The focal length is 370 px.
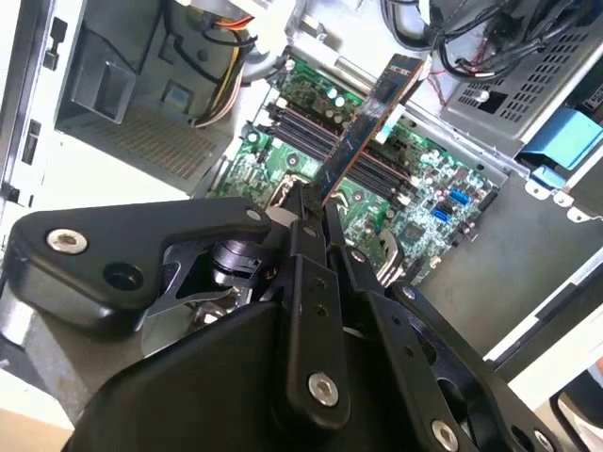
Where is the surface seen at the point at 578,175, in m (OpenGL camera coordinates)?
(0.164, 0.029, -0.218)

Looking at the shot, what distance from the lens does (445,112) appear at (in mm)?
339

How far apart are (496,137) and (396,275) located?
0.622ft

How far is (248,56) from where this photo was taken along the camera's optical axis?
32.9 cm

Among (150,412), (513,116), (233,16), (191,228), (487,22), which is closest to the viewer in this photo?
(150,412)

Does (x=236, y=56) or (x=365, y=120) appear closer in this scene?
(x=365, y=120)

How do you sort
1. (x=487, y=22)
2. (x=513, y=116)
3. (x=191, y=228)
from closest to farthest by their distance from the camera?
1. (x=191, y=228)
2. (x=513, y=116)
3. (x=487, y=22)

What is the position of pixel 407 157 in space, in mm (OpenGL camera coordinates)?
(102, 64, -355)

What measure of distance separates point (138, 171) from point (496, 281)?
0.298 m

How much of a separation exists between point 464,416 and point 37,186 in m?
0.238

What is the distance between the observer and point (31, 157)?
0.671 ft

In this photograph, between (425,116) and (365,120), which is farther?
(425,116)

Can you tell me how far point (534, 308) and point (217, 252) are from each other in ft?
0.780

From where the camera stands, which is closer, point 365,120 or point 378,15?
point 365,120

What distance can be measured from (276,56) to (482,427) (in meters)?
0.318

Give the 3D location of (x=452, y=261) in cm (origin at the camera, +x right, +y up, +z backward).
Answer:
(16.0, -3.8, -39.1)

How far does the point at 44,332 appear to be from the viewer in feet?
0.206

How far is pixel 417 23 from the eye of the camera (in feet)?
1.048

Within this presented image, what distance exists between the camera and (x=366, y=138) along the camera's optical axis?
14.5cm

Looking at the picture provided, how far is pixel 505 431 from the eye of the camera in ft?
0.251

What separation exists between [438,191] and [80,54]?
0.307 metres

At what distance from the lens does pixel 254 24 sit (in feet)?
0.921

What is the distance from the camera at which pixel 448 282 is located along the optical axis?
38.3cm
